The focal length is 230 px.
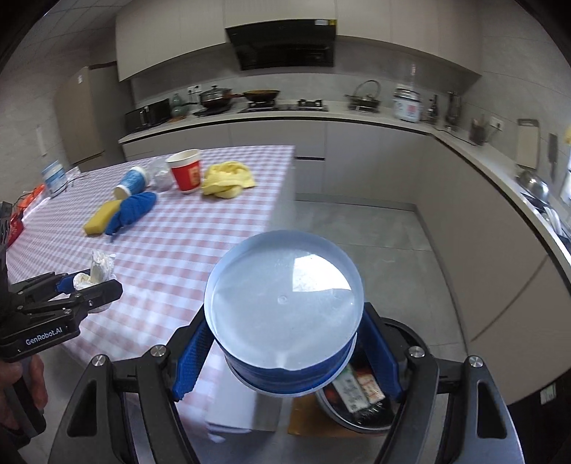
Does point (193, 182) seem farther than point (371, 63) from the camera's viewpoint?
No

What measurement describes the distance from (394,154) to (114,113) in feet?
9.61

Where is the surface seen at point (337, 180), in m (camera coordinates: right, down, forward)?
(0.448, -0.448, 1.863)

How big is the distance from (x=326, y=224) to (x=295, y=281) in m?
1.71

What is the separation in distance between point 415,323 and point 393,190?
1198 millimetres

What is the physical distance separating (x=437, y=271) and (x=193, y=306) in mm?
1640

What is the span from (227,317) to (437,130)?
1.98 metres

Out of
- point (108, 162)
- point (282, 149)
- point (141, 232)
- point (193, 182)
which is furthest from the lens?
point (108, 162)

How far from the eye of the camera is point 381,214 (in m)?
1.87

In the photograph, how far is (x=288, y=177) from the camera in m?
0.55

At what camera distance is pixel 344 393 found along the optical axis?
1.406 feet

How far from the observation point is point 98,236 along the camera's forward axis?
0.35 meters

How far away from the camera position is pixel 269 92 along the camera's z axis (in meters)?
1.69

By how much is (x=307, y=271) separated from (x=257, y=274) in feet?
0.07

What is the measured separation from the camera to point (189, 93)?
1.97 meters

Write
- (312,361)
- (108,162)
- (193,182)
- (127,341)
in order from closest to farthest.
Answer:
(312,361) → (127,341) → (193,182) → (108,162)

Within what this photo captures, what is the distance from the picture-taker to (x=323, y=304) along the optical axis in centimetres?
8.6

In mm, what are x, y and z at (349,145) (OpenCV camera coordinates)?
(504, -695, 1640)

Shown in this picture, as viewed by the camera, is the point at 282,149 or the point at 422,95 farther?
the point at 422,95

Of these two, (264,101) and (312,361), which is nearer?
(312,361)

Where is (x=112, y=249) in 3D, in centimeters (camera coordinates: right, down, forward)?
(-31.2, 2.5, 31.5)

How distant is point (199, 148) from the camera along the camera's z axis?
6.000 ft

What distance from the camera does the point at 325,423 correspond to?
16.44 inches
